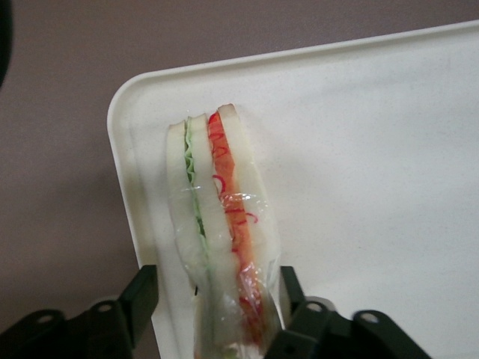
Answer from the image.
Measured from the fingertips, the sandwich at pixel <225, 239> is 30 mm away.
